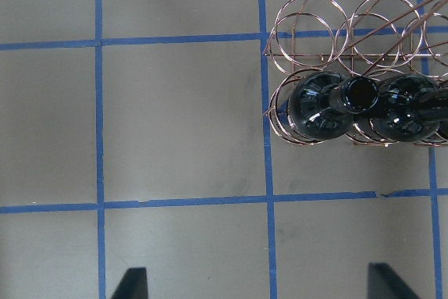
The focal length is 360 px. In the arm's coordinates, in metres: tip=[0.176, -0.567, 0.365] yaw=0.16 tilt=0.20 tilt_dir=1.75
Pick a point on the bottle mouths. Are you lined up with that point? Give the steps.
Bottle mouths: pixel (360, 94)
Going straight down, the gripper lands at: (239, 205)
Gap right in the picture ≈ 0.090 m
Gap up in the picture ≈ 0.103 m
Picture right, in the arm's axes = (cos(yaw), sin(yaw)) = (cos(0.16), sin(0.16)) = (0.987, 0.159)
Picture up, in the arm's axes = (-sin(yaw), cos(yaw)) = (-0.159, 0.987)
Move = gap right × picture right + gap up × picture up = 0.090 × (0.987, 0.159) + 0.103 × (-0.159, 0.987) = (0.072, 0.116) m
Target = tip + move = (0.176, -0.567) + (0.072, 0.116) = (0.248, -0.451) m
Distance to move = √(0.072² + 0.116²) = 0.137 m
Lined up (within 0.02 m)? 0.137 ≥ 0.02, so no
